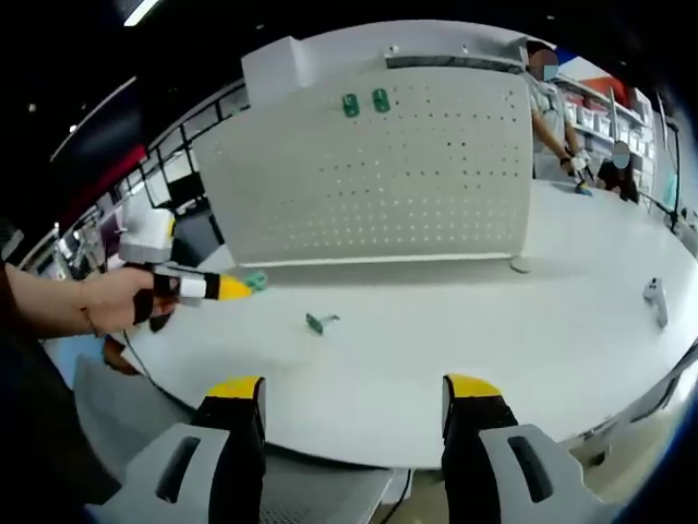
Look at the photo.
**Question:** Is the surface at x=322, y=420 less than 4 inches from the camera? True or false?
**Answer:** false

**Question:** Estimate depth: the surface at x=396, y=134.
**Answer:** 13.2 inches

**Question:** Which object has the greater depth, the surface at x=281, y=222 or the surface at x=324, y=305?
**Answer:** the surface at x=281, y=222

**Question:** Along the viewing direction, how far away is the surface at x=359, y=288?
**Answer:** 16.6 inches

**Question:** How long would a straight line from the surface at x=220, y=336 to the surface at x=324, y=305 be?
**Answer:** 8.3 inches

**Question:** Judge whether the surface at x=220, y=336 lies more than 6.7 inches away from the camera. True or false?
**Answer:** true

**Question:** For the log: distance between the surface at x=281, y=222 and the surface at x=359, y=288?
**Answer:** 8.9 inches

